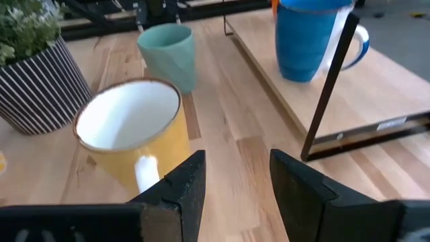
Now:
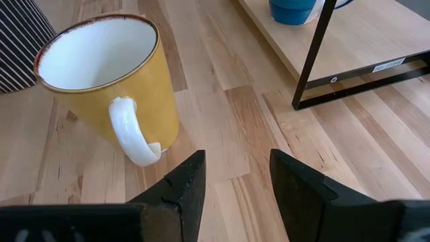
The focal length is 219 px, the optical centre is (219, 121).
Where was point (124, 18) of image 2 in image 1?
[151, 81]
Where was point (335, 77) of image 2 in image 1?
[341, 134]
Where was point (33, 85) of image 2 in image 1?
[59, 128]
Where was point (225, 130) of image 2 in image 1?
[236, 181]
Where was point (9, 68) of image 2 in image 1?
[42, 114]
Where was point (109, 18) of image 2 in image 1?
[138, 81]
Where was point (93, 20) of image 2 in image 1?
[125, 82]
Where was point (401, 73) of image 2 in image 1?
[405, 130]
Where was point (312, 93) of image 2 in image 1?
[319, 147]
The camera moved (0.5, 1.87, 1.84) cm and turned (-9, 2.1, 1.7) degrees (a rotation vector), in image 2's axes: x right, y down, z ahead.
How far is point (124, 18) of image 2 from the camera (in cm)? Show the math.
Match in image 1: (151, 81)
Lens distortion: small
Without the rotation = (151, 81) rotated by (9, -2.1, -1.7) degrees = (137, 46)
Parallax in y = 46 - 18 = 28 px
Pixels from centre = 46 - 121 = -75 px
Depth = (focal length × move down - pixels from centre × move ahead) / parallax = (219 × 1.87 - (-75) × 1.84) / 28 = (409.53 - (-138)) / 28 = 547.53 / 28 = 19.6 cm
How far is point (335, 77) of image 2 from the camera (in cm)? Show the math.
Match in image 1: (341, 134)
Lens distortion: small
Without the rotation = (341, 134) rotated by (9, -2.1, -1.7) degrees = (331, 96)
Parallax in y = 96 - 77 = 19 px
Pixels from centre = 96 - 121 = -25 px
Depth = (focal length × move down - pixels from centre × move ahead) / parallax = (219 × 1.87 - (-25) × 1.84) / 19 = (409.53 - (-46)) / 19 = 455.53 / 19 = 24.0 cm
